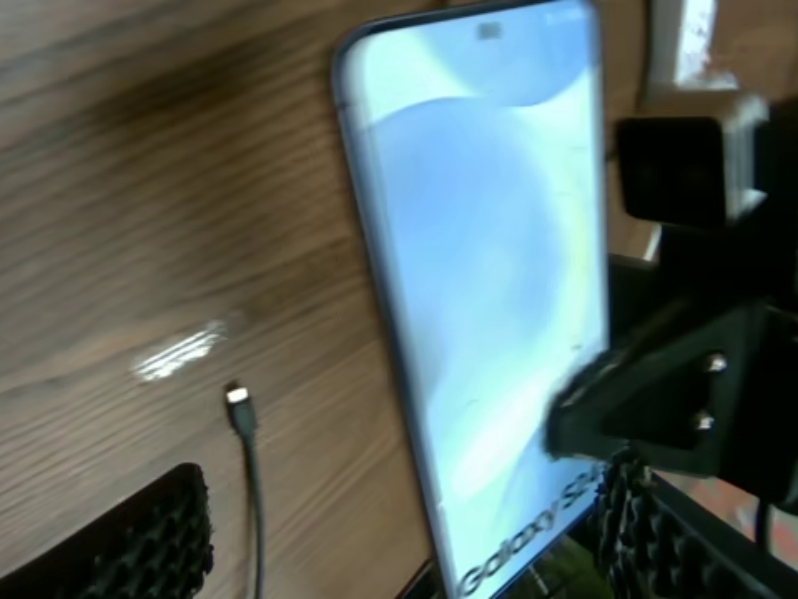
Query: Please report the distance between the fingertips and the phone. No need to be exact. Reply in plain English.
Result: Straight-line range from the fingertips to the phone: 0.08 m.
